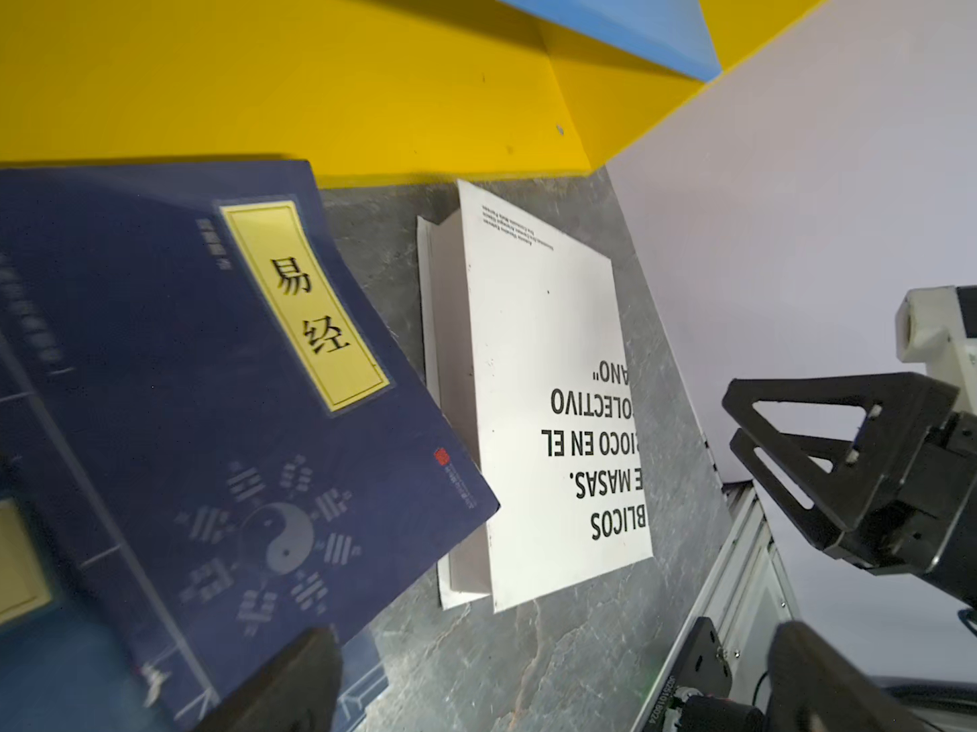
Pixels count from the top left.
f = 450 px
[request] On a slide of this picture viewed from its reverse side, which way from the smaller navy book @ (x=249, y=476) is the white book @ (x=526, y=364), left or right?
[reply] left
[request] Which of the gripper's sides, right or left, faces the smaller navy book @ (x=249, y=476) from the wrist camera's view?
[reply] left
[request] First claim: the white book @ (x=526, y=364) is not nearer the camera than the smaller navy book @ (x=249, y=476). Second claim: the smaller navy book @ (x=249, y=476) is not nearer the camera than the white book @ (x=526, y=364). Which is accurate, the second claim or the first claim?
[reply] the first claim
